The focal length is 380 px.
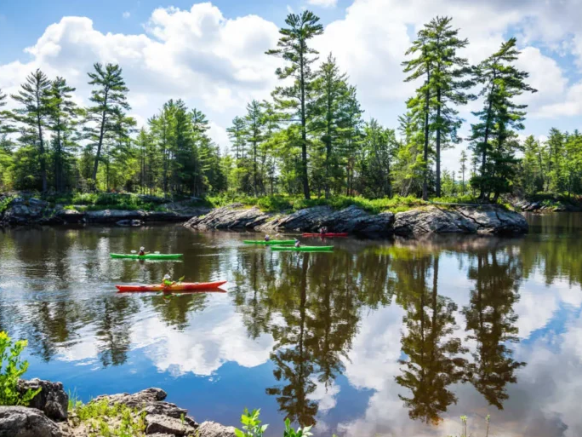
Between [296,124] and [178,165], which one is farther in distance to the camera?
[178,165]

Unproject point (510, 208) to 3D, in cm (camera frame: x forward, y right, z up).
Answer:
(4351, 2547, 118)

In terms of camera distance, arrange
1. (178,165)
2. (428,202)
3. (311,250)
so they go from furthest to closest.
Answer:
1. (178,165)
2. (428,202)
3. (311,250)

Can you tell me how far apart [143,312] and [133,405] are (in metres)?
8.21

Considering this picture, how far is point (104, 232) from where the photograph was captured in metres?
42.2

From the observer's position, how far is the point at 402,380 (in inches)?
384

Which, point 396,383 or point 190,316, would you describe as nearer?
point 396,383

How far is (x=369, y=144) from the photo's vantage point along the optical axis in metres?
63.1

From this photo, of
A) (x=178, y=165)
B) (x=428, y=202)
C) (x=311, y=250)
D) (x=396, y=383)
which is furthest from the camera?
(x=178, y=165)

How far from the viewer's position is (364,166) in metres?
61.0

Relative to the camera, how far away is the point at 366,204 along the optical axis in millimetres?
43910

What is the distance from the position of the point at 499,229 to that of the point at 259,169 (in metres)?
36.5

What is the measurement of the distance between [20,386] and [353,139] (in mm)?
47497

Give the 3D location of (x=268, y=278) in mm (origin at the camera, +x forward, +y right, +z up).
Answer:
(20962, -1250, -3355)

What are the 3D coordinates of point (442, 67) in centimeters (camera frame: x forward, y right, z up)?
(4223, 1705, 1690)

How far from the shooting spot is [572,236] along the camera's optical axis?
36.8 m

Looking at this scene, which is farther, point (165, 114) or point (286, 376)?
point (165, 114)

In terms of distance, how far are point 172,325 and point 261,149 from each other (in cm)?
3633

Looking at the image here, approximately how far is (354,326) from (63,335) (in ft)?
32.3

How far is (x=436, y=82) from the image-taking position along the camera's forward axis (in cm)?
4149

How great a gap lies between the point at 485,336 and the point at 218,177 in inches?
2567

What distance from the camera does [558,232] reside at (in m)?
39.8

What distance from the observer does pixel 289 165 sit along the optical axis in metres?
49.1
